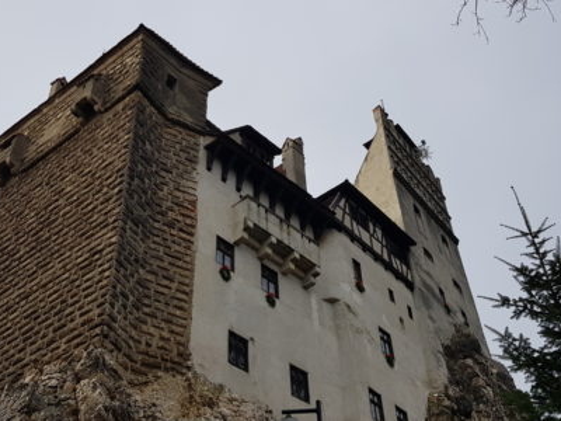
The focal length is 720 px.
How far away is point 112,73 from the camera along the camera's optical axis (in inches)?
766

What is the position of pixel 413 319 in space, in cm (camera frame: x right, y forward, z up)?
(433, 2342, -355)

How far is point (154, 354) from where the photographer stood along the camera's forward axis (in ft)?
45.5

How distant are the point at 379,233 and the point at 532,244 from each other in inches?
427

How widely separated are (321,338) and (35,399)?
795cm

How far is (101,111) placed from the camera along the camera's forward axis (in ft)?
60.8

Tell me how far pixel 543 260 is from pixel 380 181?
16553mm

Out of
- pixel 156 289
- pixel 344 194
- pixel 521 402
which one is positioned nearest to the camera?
pixel 521 402

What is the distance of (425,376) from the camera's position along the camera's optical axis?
865 inches

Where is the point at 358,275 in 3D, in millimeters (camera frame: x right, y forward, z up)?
(2352, 21718, -1970)

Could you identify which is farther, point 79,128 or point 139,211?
point 79,128

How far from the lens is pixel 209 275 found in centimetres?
1632

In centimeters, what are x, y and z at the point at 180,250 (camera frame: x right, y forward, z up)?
(-222, 1602, -88)

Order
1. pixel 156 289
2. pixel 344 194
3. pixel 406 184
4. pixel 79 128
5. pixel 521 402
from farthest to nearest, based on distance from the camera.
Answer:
pixel 406 184 > pixel 344 194 > pixel 79 128 > pixel 156 289 > pixel 521 402

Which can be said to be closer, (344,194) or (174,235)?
(174,235)

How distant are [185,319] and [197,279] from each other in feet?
3.94

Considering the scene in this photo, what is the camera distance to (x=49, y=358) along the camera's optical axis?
13.6m

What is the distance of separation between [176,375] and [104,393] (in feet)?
6.64

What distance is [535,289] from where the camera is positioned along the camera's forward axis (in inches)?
533

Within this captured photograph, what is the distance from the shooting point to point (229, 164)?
19.3m

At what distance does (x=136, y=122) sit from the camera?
57.0 ft

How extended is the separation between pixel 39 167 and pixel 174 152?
384 cm

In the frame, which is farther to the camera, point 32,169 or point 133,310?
point 32,169
